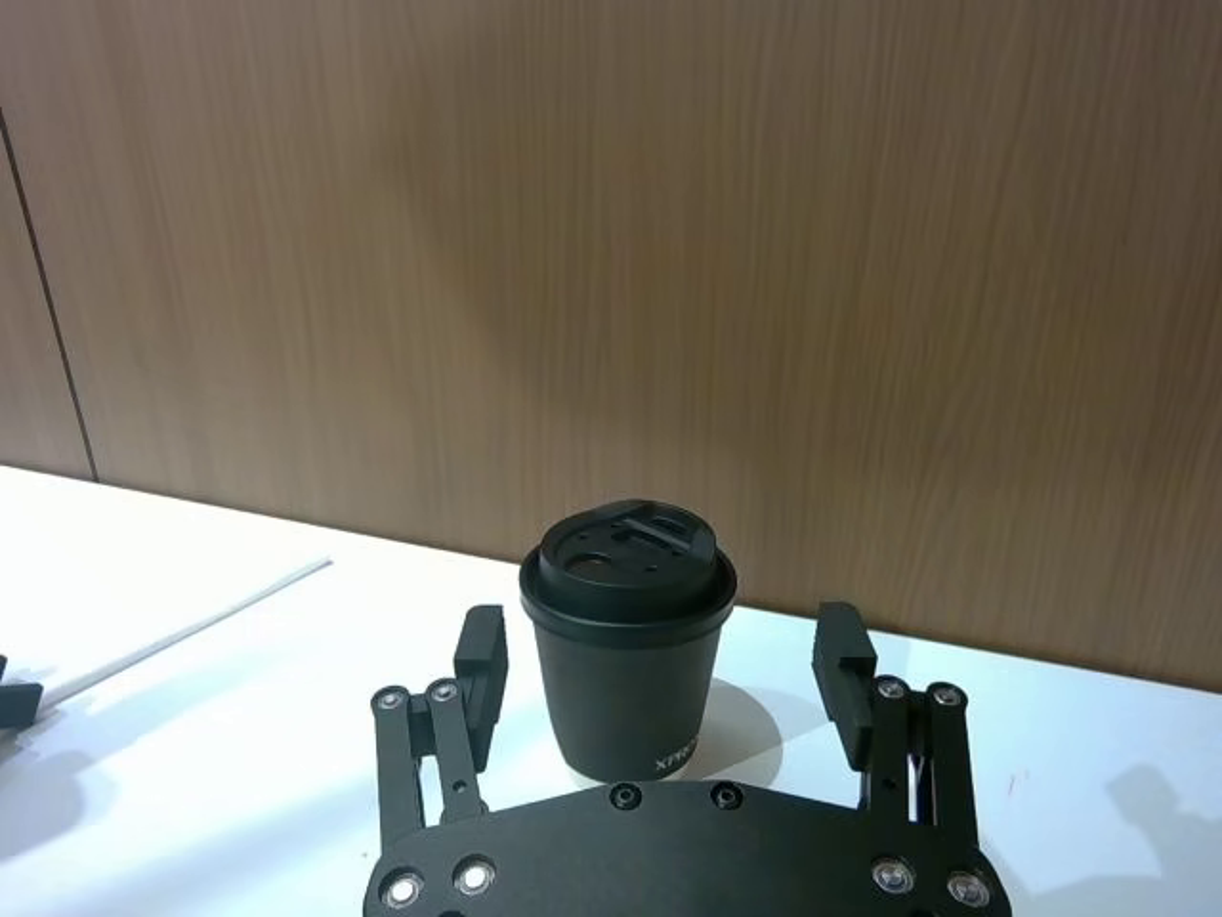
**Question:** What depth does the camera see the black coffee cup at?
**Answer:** The depth is 27.4 cm.

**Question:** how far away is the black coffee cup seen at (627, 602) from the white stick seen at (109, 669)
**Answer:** Estimated: 30.6 cm.

